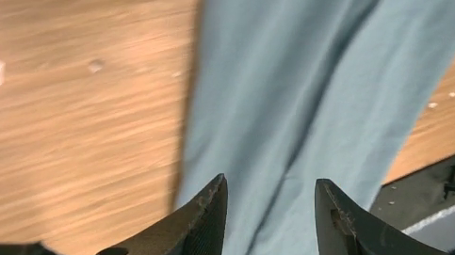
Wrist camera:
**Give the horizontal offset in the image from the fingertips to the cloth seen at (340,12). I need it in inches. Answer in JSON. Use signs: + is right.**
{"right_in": 1.6}

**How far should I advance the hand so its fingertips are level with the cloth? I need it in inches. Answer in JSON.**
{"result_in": 5.1}

